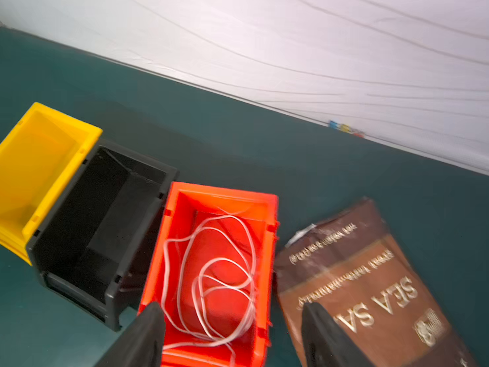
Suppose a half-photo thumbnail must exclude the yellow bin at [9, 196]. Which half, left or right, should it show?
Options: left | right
right
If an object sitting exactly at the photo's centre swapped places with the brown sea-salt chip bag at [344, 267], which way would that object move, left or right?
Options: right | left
right
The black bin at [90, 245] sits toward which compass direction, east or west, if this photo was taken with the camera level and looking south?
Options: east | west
east
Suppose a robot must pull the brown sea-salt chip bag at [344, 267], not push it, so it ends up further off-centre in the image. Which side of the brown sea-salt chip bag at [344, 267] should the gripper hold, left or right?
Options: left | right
right
